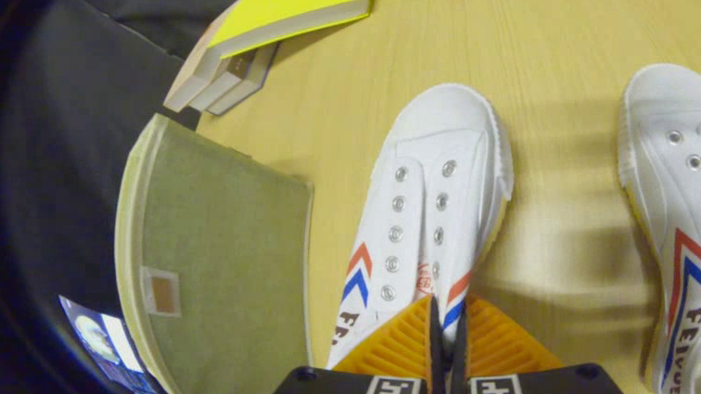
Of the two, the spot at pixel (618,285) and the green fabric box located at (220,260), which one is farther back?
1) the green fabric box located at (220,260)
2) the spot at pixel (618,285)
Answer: 1
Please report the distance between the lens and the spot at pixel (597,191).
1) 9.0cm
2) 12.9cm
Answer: 2
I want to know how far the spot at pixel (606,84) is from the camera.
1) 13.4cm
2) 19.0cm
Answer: 1
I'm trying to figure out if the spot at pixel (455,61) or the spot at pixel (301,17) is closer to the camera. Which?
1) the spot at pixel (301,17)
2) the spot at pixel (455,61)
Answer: 2
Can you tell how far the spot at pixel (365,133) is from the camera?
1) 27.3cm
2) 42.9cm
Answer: 1
